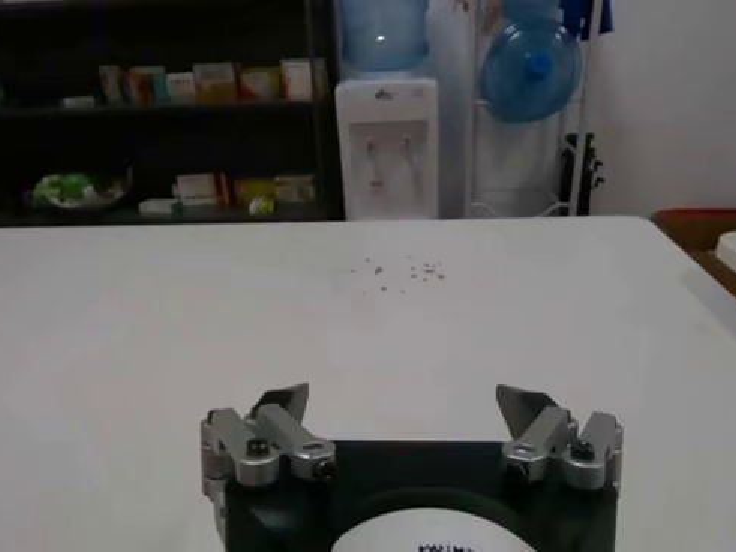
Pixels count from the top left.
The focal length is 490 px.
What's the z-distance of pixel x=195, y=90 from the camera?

1.73 metres

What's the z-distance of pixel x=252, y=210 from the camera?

1.73 metres

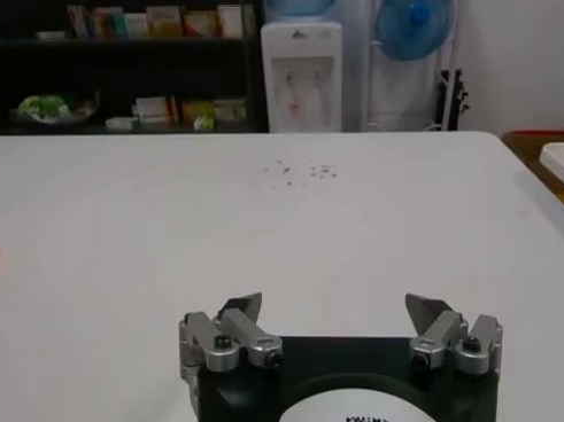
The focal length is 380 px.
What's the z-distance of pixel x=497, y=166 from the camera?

0.50 metres

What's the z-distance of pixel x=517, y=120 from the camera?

1.75 metres

